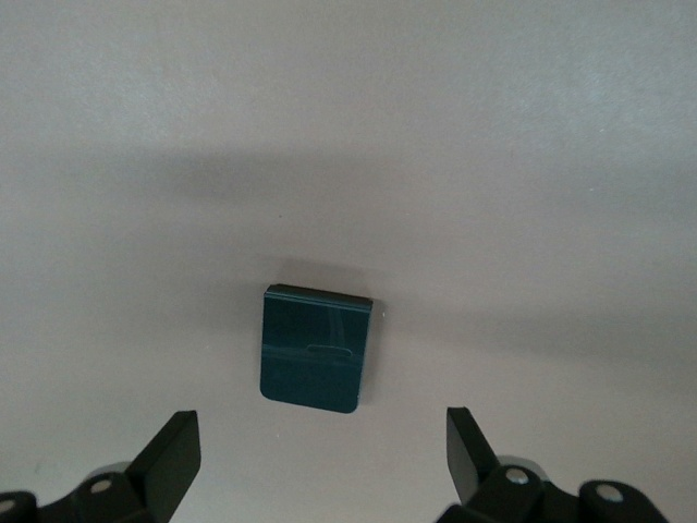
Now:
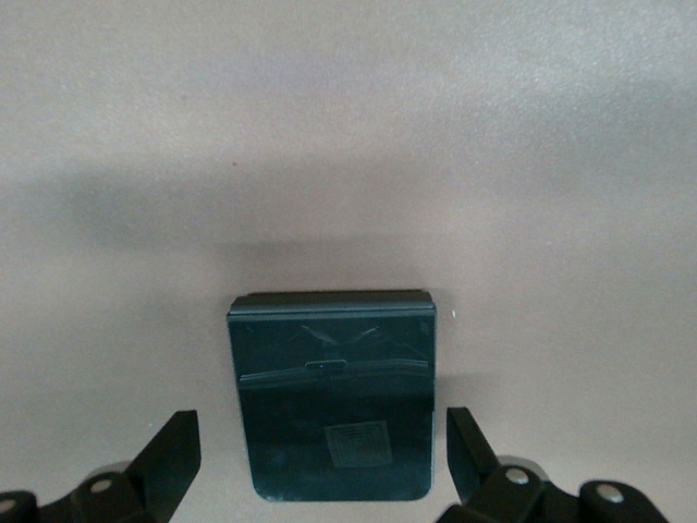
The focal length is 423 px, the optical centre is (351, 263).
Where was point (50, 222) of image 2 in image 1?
[180, 229]
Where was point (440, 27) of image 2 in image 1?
[393, 171]
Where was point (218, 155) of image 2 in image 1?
[273, 211]
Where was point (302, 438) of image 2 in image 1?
[291, 366]
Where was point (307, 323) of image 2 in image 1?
[304, 305]
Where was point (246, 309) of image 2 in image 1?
[274, 293]
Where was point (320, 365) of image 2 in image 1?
[307, 328]
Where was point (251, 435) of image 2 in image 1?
[264, 359]
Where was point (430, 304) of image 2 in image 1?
[368, 307]
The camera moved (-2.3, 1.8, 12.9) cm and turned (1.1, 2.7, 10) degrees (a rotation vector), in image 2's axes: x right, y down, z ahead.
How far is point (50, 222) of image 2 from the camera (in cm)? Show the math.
In image 1: (180, 229)
Lens distortion: small
With the camera's turn undone = (180, 229) rotated by (-1.1, -2.7, -10) degrees = (154, 269)
Disparity in x = 154 - 50 = 104 px
Pixels from centre = 154 - 351 = -197 px
Depth = (focal length × move right - pixels from centre × move ahead) / disparity = (423 × (-2.3) - (-197) × 12.9) / 104 = (-972.9 - (-2541.3)) / 104 = 1568.4 / 104 = 15.1 cm
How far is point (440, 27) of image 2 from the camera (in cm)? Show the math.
In image 1: (393, 171)
Lens distortion: small
With the camera's turn undone = (393, 171) rotated by (-1.1, -2.7, -10) degrees = (357, 176)
Disparity in y = 176 - 27 = 149 px
Pixels from centre = 176 - 263 = -87 px
Depth = (focal length × move down - pixels from centre × move ahead) / disparity = (423 × 1.8 - (-87) × 12.9) / 149 = (761.4 - (-1122.3)) / 149 = 1883.7 / 149 = 12.6 cm
